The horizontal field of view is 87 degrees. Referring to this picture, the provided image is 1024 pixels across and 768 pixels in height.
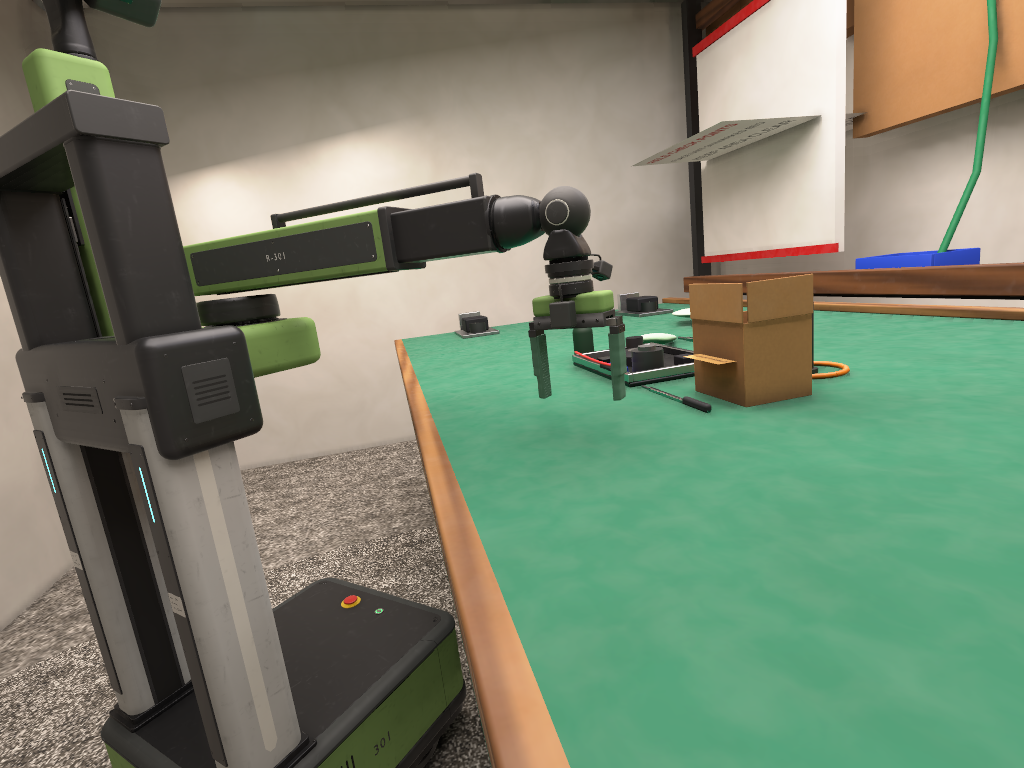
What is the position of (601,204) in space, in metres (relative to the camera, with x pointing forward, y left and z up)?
(3.669, -0.613, 1.229)

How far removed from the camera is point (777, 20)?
98.16 inches

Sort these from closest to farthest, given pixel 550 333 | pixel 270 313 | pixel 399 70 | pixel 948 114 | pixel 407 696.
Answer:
1. pixel 270 313
2. pixel 407 696
3. pixel 550 333
4. pixel 948 114
5. pixel 399 70

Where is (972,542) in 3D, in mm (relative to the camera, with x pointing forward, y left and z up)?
(413, -355, -122)

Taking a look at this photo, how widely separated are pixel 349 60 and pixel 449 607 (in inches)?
121.86

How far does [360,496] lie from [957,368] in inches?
97.17

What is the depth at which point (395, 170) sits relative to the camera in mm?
3328

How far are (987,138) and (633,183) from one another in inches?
75.67

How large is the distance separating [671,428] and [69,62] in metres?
1.163

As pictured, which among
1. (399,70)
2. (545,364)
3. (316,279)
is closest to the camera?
(545,364)

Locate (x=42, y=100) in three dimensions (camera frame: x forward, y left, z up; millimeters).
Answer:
(897, 786, 475)

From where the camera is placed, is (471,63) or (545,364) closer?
(545,364)

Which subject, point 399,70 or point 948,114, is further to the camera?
point 399,70

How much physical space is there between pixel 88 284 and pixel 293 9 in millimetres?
2905

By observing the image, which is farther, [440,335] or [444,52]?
[444,52]

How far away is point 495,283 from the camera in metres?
3.592

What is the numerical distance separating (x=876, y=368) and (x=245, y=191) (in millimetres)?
3313

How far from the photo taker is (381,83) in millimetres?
3227

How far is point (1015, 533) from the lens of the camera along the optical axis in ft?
1.370

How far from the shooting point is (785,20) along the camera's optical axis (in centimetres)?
244.9

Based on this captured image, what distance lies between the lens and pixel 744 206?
9.552 feet

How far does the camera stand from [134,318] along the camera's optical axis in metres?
0.701

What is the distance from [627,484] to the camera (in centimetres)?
59.4
